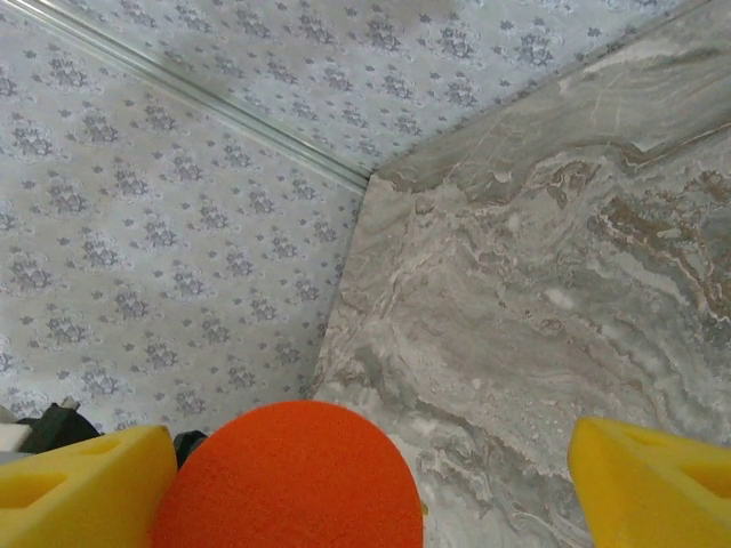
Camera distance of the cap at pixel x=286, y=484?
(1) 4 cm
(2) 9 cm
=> 2
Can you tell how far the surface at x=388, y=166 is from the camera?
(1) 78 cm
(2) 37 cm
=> 1
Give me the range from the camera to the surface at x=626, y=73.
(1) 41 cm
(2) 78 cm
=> 1
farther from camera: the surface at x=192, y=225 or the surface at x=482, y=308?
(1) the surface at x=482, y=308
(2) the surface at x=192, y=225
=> 2
